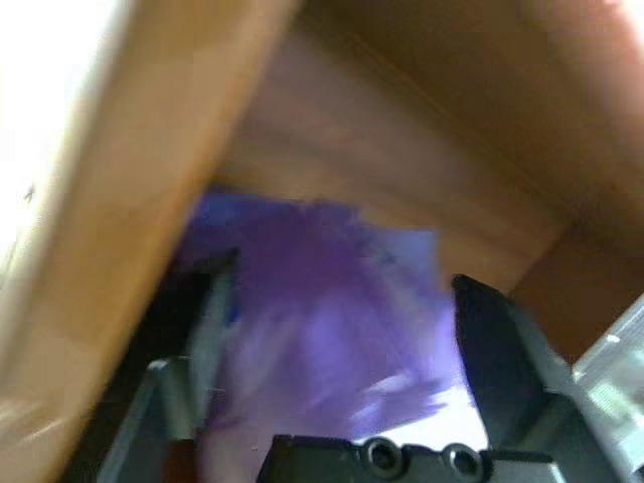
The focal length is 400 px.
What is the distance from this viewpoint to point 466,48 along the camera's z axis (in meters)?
0.11

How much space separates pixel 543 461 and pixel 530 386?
1.9cm

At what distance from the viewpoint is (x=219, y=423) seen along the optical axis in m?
0.12

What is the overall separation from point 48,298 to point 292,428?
80mm

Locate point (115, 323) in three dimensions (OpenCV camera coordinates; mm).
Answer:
(-32, 13, 62)

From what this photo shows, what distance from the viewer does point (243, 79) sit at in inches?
2.46

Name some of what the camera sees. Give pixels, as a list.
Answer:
- box [403,151]

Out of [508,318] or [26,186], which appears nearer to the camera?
[26,186]

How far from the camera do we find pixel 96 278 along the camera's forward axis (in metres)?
0.06

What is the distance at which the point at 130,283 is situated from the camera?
6.0 cm

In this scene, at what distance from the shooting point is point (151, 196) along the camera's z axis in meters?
0.06

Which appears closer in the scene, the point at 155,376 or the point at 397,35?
the point at 155,376

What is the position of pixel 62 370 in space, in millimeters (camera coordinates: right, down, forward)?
(-38, 19, 58)

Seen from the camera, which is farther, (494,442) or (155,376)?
(494,442)

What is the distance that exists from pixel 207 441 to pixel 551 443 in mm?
89

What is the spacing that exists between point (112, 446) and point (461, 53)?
0.409 feet

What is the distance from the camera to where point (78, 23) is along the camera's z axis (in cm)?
7.5

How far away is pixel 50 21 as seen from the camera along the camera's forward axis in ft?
0.26
